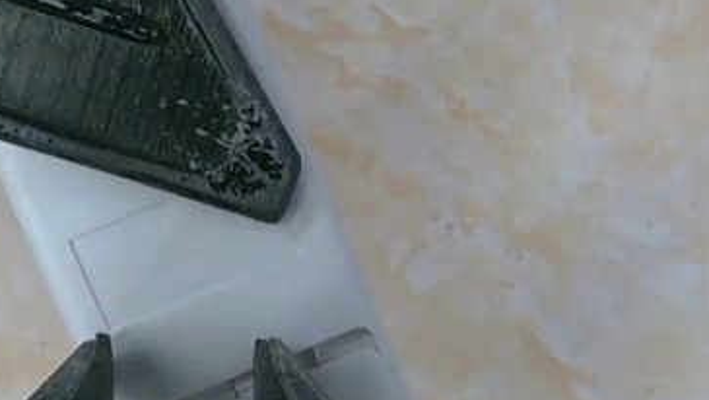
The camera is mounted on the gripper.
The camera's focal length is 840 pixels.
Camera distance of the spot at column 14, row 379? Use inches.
13.2in
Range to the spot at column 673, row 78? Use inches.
13.9in
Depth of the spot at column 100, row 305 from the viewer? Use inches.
5.6in
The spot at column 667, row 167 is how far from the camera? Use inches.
13.7in
